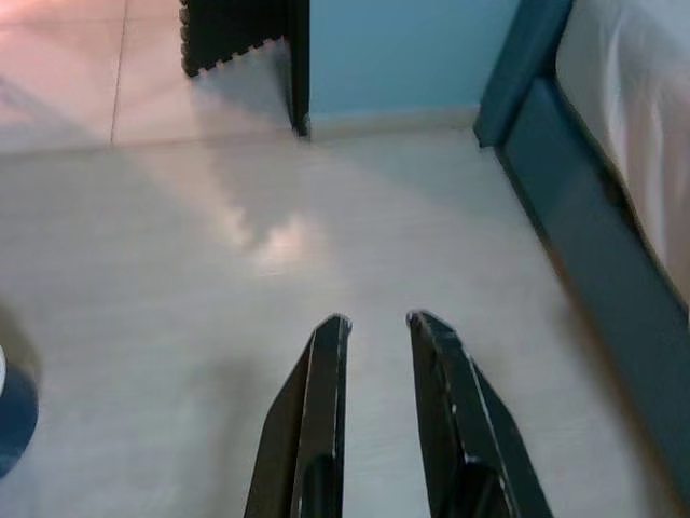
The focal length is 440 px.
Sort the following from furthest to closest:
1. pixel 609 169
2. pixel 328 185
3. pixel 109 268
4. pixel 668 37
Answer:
pixel 328 185 → pixel 109 268 → pixel 609 169 → pixel 668 37

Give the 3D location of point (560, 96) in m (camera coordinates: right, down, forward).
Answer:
(0.403, -0.308, 0.836)

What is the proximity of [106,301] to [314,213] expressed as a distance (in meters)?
0.446

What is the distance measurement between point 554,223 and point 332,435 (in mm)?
932

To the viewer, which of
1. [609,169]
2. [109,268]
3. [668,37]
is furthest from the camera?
[109,268]

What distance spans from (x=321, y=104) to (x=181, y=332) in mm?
566

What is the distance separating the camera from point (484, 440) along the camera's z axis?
68 mm

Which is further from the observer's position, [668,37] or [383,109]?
[383,109]

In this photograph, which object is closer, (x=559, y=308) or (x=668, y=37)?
(x=668, y=37)

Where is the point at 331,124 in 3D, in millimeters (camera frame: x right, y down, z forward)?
(-40, -310, 1023)

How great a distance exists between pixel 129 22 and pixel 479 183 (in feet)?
3.440

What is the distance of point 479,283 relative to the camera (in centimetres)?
91.1

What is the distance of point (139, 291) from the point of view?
33.52 inches

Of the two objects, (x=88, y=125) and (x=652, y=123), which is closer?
(x=652, y=123)

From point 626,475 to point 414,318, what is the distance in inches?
36.24

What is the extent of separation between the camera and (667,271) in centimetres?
65.0

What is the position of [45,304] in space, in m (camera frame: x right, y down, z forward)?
(-0.575, 0.089, 0.833)

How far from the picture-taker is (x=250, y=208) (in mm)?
950

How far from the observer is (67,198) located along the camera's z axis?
3.036ft

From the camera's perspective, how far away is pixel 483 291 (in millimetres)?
904

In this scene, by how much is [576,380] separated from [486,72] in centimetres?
68.0

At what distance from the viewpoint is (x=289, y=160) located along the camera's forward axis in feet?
3.365

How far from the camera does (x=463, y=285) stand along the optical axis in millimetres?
906
